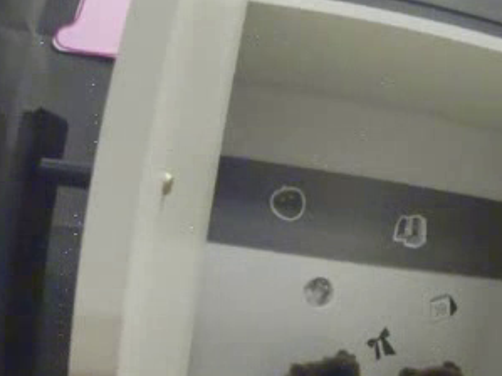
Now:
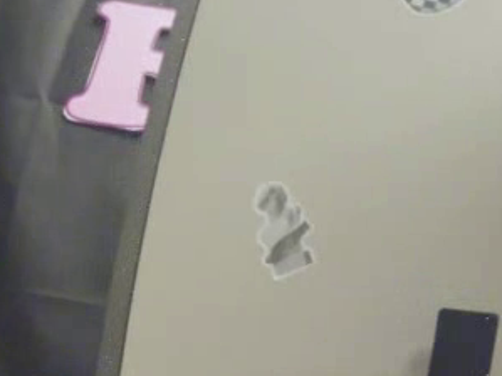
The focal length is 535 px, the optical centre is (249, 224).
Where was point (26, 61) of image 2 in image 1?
out of view
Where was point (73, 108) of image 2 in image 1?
[62, 38]
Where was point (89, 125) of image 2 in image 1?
[79, 54]
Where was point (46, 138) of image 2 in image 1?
[35, 68]
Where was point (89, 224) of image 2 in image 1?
[80, 154]
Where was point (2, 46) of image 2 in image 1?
out of view
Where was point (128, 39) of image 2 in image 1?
out of view
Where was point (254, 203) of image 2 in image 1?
moved
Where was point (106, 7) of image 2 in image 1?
out of view
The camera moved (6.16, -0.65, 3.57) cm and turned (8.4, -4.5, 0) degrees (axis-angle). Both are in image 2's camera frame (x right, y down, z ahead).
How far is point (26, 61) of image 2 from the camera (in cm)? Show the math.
Match in image 1: out of view, so can't triangulate
Depth ≈ 111.2 cm
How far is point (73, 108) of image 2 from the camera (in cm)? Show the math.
Match in image 1: (62, 38)
Lens distortion: too large to triangulate
Depth ≈ 112.0 cm
